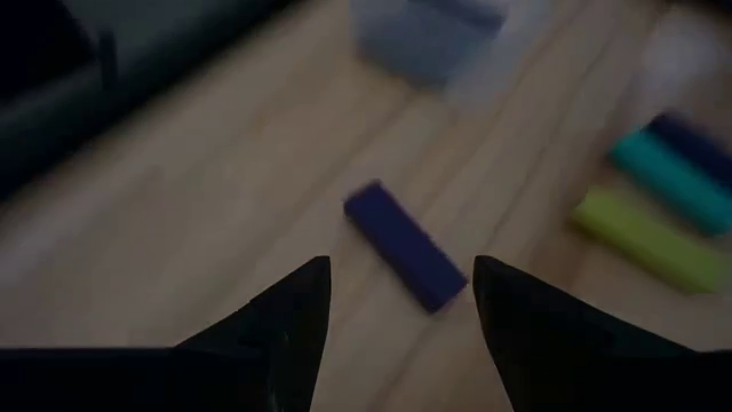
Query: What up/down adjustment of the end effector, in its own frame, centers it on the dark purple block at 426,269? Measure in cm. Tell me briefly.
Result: Shift 3.7 centimeters down.
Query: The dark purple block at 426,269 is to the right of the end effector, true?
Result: Yep
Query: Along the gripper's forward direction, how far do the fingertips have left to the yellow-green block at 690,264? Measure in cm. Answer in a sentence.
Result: Projected onto the approach axis, the distance from the fingertips to the yellow-green block at 690,264 comes to 7.9 centimeters.
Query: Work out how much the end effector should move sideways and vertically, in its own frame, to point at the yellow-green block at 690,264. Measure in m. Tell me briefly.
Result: Shift 0.162 meters to the right and 0.040 meters down.
